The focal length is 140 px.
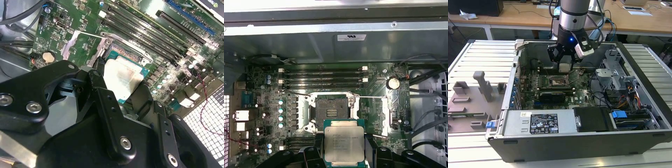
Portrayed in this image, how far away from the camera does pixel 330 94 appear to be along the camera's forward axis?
255 millimetres

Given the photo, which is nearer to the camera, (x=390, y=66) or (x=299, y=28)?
(x=299, y=28)

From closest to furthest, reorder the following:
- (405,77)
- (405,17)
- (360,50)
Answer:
1. (405,17)
2. (360,50)
3. (405,77)

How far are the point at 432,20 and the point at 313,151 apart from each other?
0.456 ft

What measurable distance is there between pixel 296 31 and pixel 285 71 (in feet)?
0.50

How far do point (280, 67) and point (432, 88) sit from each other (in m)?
0.30

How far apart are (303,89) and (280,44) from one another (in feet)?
0.35

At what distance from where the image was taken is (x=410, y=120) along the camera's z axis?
0.25 meters

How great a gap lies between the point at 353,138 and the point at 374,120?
11.4cm

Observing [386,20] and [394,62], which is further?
[394,62]

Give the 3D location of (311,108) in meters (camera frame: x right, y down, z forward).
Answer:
(-0.043, 0.042, 0.254)

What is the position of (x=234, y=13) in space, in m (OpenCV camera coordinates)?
(-0.082, -0.059, 0.112)

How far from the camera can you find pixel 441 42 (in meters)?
0.16

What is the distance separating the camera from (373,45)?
0.568ft

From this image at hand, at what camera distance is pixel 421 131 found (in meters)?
0.21

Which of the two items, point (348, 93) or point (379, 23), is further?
point (348, 93)

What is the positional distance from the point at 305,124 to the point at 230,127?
11.9 cm

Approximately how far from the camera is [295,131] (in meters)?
0.25

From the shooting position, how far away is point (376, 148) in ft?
0.37

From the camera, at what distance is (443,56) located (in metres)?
0.23

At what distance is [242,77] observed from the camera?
9.65 inches

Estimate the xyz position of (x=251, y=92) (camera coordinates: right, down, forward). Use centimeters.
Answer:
(-15.8, 1.3, 25.9)

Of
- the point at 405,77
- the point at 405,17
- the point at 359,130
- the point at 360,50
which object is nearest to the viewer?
the point at 405,17
